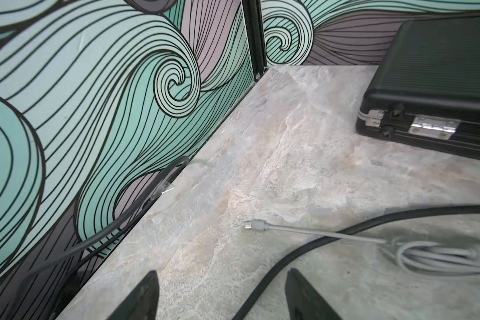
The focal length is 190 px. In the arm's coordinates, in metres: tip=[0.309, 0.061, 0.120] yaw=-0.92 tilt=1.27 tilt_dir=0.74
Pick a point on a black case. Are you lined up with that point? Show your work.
Black case: at (431, 103)
Spot straight below the gripper: (255, 318)
Gap right in the picture ≈ 0.205 m
Gap up in the picture ≈ 0.148 m
Picture right, in the arm's axes = (cos(yaw), sin(yaw)) = (cos(-0.92), sin(-0.92)) = (0.606, -0.796)
Picture up, in the arm's axes = (-sin(yaw), cos(yaw)) = (0.796, 0.606)
Move = gap right × picture right + gap up × picture up = 0.205 × (0.606, -0.796) + 0.148 × (0.796, 0.606) = (0.242, -0.073) m
New position = tip + move = (0.309, 0.061) + (0.242, -0.073) = (0.551, -0.012) m
Length of the move = √(0.242² + (-0.073)²) = 0.253 m
Lined up (within 0.02 m)? 0.253 ≥ 0.02, so no
